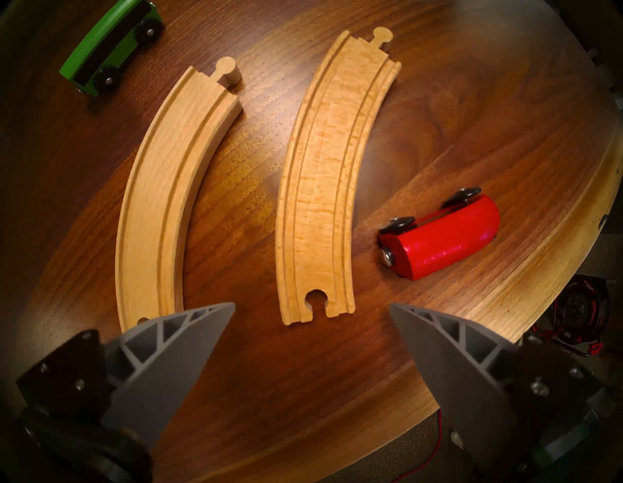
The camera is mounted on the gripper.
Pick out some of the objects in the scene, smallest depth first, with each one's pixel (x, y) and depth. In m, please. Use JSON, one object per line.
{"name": "red toy train car", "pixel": [414, 249], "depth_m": 0.097}
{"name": "wooden train track", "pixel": [337, 112], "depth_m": 0.120}
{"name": "wooden train track", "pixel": [174, 155], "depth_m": 0.121}

